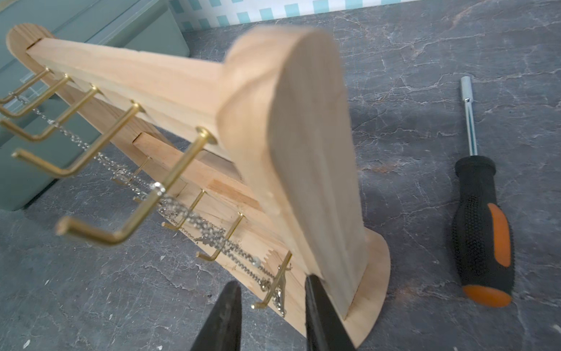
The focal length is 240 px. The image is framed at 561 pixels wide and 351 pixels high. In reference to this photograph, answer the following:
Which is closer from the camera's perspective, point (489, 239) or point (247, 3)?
point (489, 239)

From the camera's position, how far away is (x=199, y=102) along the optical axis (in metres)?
0.065

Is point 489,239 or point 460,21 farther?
point 460,21

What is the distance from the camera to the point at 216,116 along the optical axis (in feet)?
0.198

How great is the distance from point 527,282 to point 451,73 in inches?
7.91

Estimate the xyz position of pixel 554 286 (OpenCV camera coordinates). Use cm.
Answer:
(17.3, 6.5, 16.4)

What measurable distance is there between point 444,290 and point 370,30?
325 millimetres

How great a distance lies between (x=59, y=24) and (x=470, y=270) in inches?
21.29

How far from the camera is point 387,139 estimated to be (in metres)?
0.254

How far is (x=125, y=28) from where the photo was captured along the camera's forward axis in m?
0.365

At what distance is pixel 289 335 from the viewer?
0.192m

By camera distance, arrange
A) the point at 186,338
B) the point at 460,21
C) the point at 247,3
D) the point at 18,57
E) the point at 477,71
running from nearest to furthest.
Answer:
the point at 18,57 → the point at 186,338 → the point at 477,71 → the point at 460,21 → the point at 247,3

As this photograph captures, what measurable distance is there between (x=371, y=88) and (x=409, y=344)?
0.241 m

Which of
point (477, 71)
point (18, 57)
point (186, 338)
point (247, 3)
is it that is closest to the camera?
point (18, 57)

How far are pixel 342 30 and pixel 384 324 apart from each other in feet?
1.197

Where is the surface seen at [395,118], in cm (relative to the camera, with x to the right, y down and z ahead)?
(12.3, -5.8, 26.4)

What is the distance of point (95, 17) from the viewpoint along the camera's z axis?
354mm

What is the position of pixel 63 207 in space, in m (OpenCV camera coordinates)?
(-0.333, 0.045, 0.361)

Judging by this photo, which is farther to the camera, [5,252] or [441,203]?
[5,252]

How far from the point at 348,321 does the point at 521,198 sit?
0.158m

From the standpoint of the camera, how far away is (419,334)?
0.171 meters

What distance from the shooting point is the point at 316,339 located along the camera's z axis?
7.8 centimetres

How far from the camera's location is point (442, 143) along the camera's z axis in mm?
234
